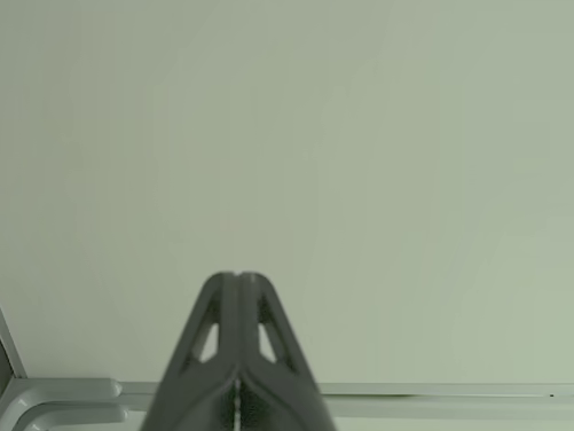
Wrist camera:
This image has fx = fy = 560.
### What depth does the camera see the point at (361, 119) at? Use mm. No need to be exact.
650 millimetres, roughly.

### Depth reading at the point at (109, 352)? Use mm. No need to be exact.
I'd say 842 millimetres.

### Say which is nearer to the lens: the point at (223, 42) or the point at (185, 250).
the point at (223, 42)

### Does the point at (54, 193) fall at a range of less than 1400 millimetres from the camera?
yes

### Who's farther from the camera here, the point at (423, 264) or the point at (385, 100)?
The point at (423, 264), I'd say.

